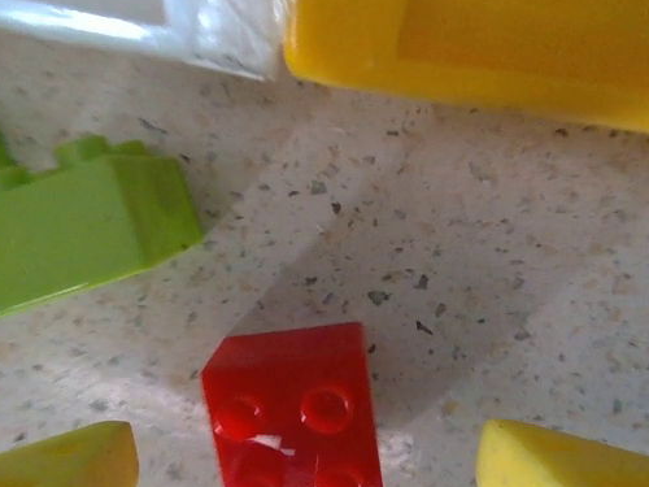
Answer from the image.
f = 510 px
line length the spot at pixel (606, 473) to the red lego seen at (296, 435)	5.0 centimetres
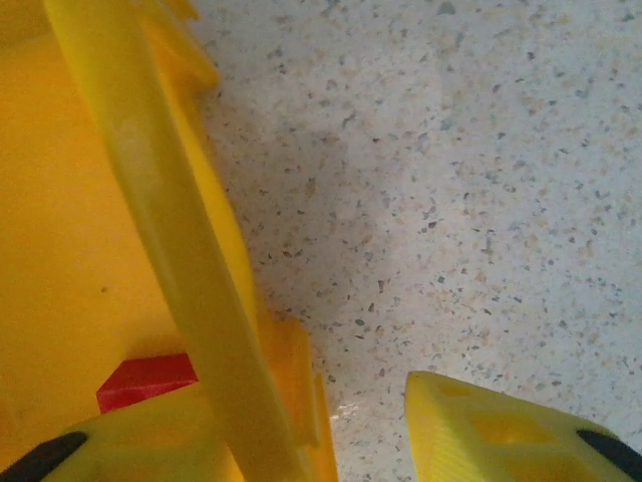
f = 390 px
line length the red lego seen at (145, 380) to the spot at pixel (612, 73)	18.4 centimetres
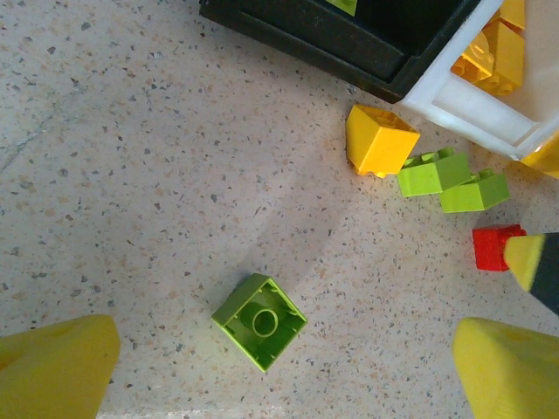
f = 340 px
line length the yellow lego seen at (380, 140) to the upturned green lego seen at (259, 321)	11.8 centimetres
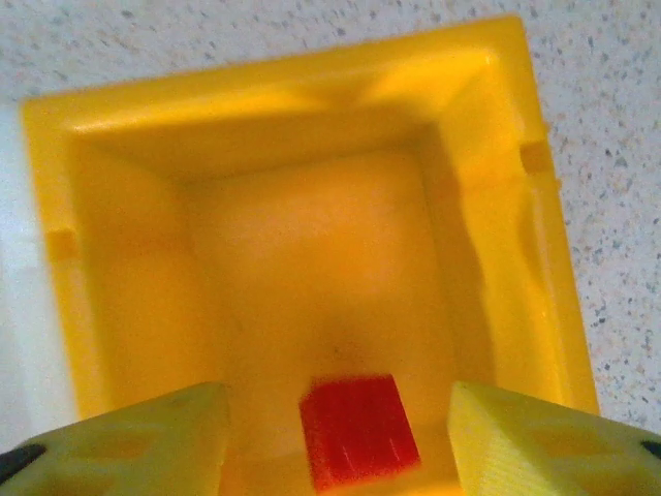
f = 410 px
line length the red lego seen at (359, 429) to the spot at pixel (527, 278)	6.7 centimetres
